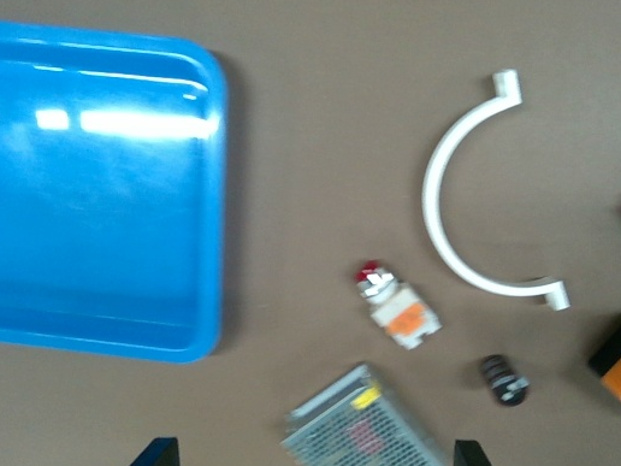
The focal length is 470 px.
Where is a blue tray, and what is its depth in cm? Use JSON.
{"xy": [92, 133], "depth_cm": 39.3}
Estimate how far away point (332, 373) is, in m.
0.443
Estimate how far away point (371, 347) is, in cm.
43.4
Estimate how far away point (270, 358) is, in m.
0.442
